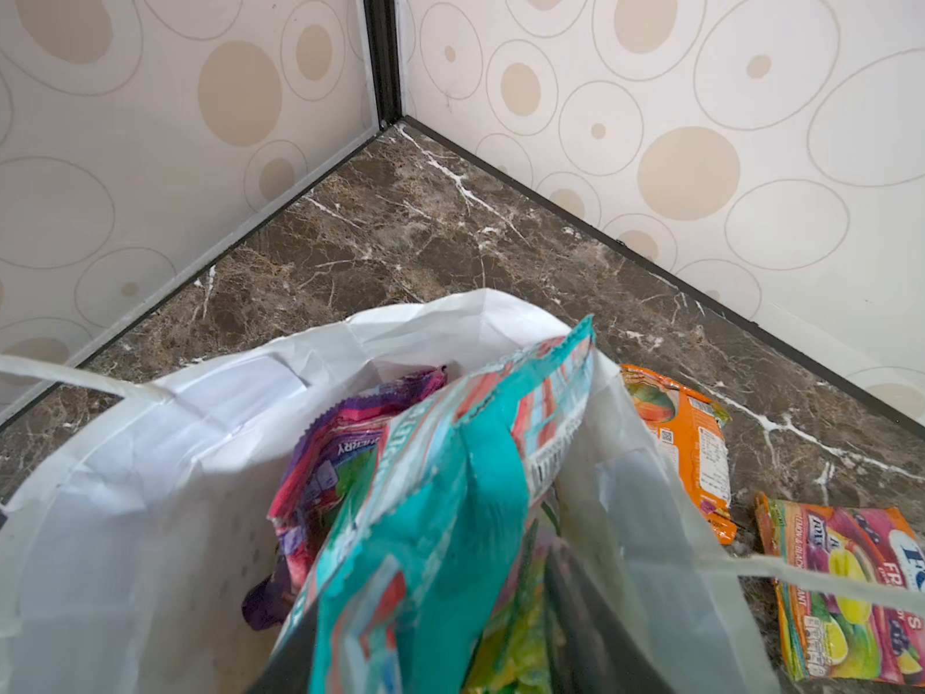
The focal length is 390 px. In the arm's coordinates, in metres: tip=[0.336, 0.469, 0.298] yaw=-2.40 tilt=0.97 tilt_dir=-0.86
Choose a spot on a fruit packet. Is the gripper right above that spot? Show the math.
Fruit packet: pixel (684, 417)
Going straight down, the gripper lands at: (442, 571)
Offset right in the picture ~ 0.235 m
Offset up in the picture ~ 0.120 m
Picture right, in the arm's axes = (cos(yaw), sin(yaw)) = (cos(-2.40), sin(-2.40)) = (-0.737, -0.675)
Picture up, in the arm's axes = (-sin(yaw), cos(yaw)) = (0.675, -0.737)
Move = offset right * picture right + offset up * picture up = 0.235 * (-0.737, -0.675) + 0.120 * (0.675, -0.737) = (-0.092, -0.247) m
Goal = tip + move = (0.336, 0.469) + (-0.092, -0.247) = (0.244, 0.222) m
Distance to move = sqrt((-0.092)**2 + (-0.247)**2) = 0.264 m
Lined up (within 0.02 m)? 0.264 >= 0.02, so no
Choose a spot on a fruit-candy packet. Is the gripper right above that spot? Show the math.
Fruit-candy packet: pixel (846, 637)
Going straight down, the gripper lands at: (442, 571)
Offset right in the picture ~ 0.331 m
Offset up in the picture ~ -0.048 m
Picture right, in the arm's axes = (cos(yaw), sin(yaw)) = (cos(-2.40), sin(-2.40)) = (-0.737, -0.675)
Picture up, in the arm's axes = (-sin(yaw), cos(yaw)) = (0.675, -0.737)
Move = offset right * picture right + offset up * picture up = 0.331 * (-0.737, -0.675) + (-0.048) * (0.675, -0.737) = (-0.276, -0.188) m
Goal = tip + move = (0.336, 0.469) + (-0.276, -0.188) = (0.060, 0.281) m
Distance to move = sqrt((-0.276)**2 + (-0.188)**2) = 0.334 m
Lined up (within 0.02 m)? 0.334 >= 0.02, so no
